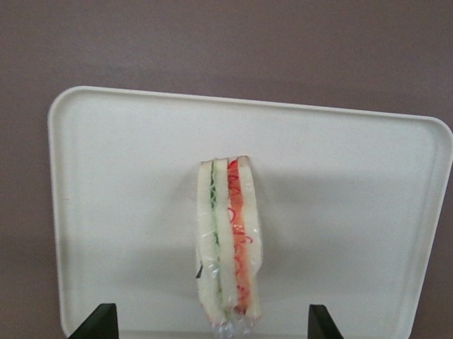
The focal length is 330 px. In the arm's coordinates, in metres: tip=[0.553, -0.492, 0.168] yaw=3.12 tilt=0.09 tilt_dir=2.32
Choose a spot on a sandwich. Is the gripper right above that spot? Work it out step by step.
Sandwich: pixel (229, 247)
Spot straight below the gripper: (216, 244)
Offset right in the image ≈ 0.010 m
Offset up in the image ≈ -0.002 m
Image right, in the arm's axes = (cos(yaw), sin(yaw)) = (cos(3.12), sin(3.12)) = (-1.000, 0.022)
Image up, in the arm's axes = (-sin(yaw), cos(yaw)) = (-0.022, -1.000)
Move = offset right × image right + offset up × image up = 0.010 × (-1.000, 0.022) + (-0.002) × (-0.022, -1.000) = (-0.010, 0.002) m
Goal = tip + move = (0.553, -0.492) + (-0.010, 0.002) = (0.543, -0.490) m
Length of the move = √((-0.010)² + 0.002²) = 0.010 m
Lined up (within 0.02 m)? 0.010 < 0.02, so yes
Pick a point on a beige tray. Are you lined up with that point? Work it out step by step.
Beige tray: pixel (354, 226)
Spot straight below the gripper: (216, 244)
Offset right in the image ≈ 0.141 m
Offset up in the image ≈ -0.011 m, ignoring height (the point only appears above the landing spot because of the viewpoint)
Image right, in the arm's axes = (cos(yaw), sin(yaw)) = (cos(3.12), sin(3.12)) = (-1.000, 0.022)
Image up, in the arm's axes = (-sin(yaw), cos(yaw)) = (-0.022, -1.000)
Move = offset right × image right + offset up × image up = 0.141 × (-1.000, 0.022) + (-0.011) × (-0.022, -1.000) = (-0.141, 0.014) m
Goal = tip + move = (0.553, -0.492) + (-0.141, 0.014) = (0.412, -0.478) m
Length of the move = √((-0.141)² + 0.014²) = 0.142 m
Lined up (within 0.02 m)? 0.142 ≥ 0.02, so no
